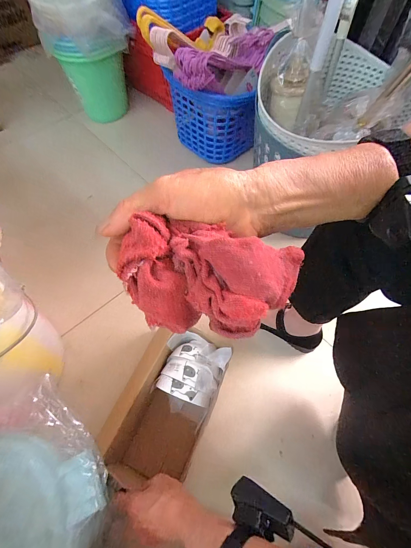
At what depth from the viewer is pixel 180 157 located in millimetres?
1303

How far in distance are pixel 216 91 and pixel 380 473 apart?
88.2cm

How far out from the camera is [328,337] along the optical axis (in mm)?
648

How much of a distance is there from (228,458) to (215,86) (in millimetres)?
891

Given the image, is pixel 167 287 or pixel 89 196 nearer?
pixel 167 287

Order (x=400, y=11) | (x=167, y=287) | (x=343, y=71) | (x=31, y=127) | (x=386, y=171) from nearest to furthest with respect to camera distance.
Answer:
1. (x=167, y=287)
2. (x=386, y=171)
3. (x=400, y=11)
4. (x=343, y=71)
5. (x=31, y=127)

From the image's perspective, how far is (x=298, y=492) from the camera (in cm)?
52.3

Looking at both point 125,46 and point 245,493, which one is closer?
point 245,493

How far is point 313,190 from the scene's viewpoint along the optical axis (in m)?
0.195

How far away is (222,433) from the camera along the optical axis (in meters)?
0.572

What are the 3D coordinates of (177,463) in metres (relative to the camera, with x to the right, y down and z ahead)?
(-0.055, 0.367, 0.517)

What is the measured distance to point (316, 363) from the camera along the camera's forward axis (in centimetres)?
63.0

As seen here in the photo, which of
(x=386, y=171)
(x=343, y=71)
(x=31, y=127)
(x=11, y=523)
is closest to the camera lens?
(x=386, y=171)

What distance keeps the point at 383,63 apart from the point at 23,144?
1179 mm

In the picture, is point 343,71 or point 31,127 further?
point 31,127

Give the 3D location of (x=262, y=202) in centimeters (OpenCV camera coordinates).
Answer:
(4.0, -5.0, 18.7)

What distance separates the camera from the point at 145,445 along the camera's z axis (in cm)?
53.4

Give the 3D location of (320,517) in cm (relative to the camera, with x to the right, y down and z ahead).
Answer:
(21.7, 45.9, 50.1)

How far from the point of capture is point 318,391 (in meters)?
0.608

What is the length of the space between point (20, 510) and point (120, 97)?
117.3 centimetres

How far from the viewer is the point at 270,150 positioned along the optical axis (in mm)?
609

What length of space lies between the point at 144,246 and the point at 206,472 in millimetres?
551

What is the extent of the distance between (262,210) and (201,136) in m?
0.793
